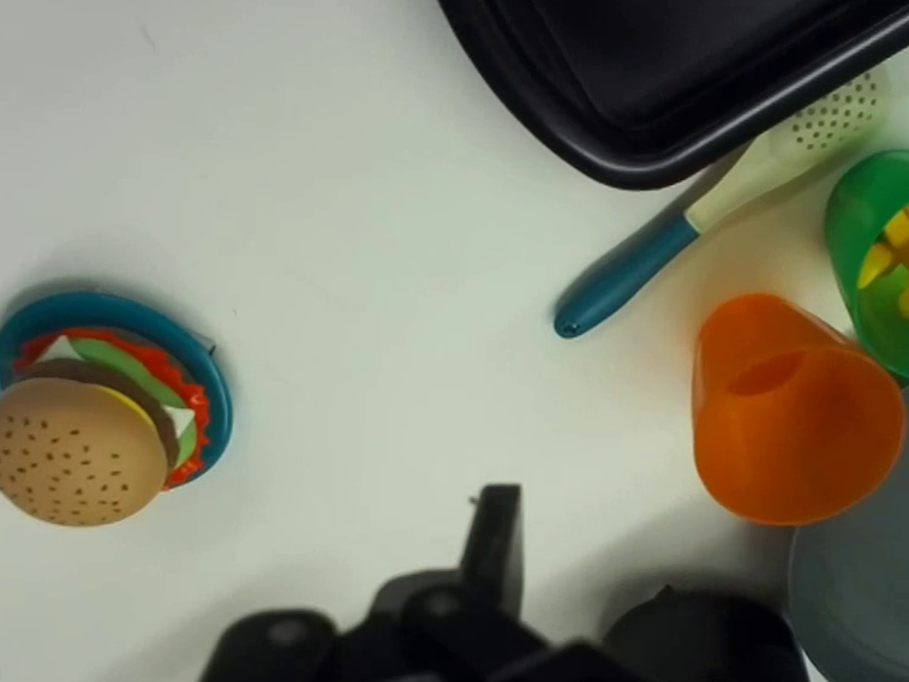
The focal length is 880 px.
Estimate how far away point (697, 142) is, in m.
0.321
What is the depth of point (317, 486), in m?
0.419
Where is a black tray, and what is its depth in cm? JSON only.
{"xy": [643, 76], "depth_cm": 33.3}
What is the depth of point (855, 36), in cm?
31.0
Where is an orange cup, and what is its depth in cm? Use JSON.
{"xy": [797, 437], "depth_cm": 37.7}
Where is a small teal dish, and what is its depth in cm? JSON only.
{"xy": [215, 388], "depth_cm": 37.6}
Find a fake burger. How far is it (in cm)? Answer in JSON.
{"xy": [72, 449], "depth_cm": 32.4}
